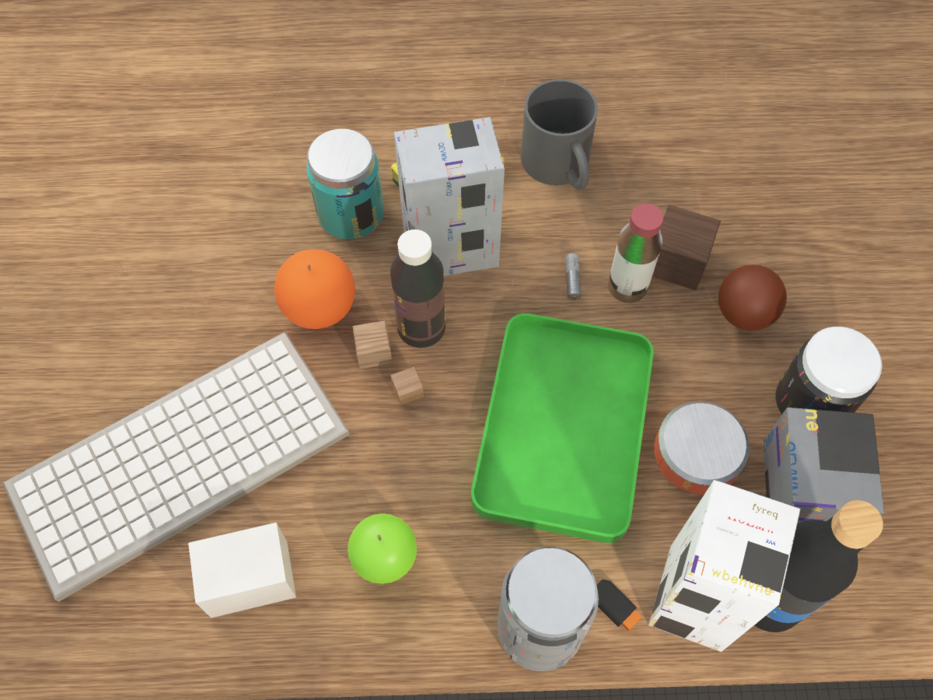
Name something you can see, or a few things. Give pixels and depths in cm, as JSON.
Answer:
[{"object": "mug", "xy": [559, 117], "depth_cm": 111.8}, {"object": "bottle", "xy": [636, 254], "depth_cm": 96.0}]

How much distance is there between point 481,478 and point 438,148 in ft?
1.028

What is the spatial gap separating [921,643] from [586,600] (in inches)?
13.44

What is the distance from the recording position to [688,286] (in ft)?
3.423

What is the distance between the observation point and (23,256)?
3.493ft

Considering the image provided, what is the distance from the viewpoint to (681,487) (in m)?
0.936

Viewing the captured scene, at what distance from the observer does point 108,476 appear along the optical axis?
3.060 feet

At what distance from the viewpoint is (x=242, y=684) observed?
2.833 feet

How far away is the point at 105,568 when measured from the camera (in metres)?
0.896

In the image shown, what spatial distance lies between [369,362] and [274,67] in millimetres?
423

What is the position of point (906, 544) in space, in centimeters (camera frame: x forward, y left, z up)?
(92.1, -40.9, -18.1)

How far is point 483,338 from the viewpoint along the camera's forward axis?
1019mm

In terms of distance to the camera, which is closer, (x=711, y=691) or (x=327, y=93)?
(x=327, y=93)

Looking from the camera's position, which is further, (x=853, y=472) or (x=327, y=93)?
(x=327, y=93)

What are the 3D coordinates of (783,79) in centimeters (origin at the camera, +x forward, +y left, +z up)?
(117.9, -37.7, 32.1)

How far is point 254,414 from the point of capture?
0.962 m

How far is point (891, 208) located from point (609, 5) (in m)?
0.422

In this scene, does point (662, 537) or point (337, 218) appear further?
point (337, 218)
